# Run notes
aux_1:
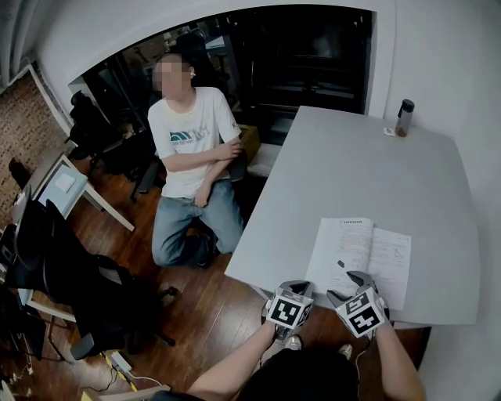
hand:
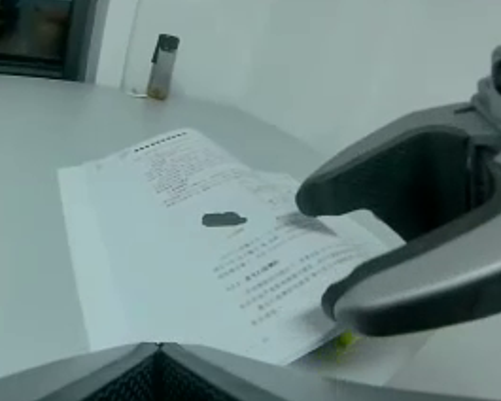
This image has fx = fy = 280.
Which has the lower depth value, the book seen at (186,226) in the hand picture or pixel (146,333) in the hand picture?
pixel (146,333) in the hand picture
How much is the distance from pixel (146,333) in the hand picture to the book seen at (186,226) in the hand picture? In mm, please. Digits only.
84
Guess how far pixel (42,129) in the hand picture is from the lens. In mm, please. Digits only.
327
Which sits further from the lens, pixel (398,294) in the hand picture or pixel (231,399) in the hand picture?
pixel (398,294) in the hand picture
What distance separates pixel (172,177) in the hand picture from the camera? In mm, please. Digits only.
245
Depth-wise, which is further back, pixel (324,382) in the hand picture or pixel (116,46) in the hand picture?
pixel (116,46) in the hand picture
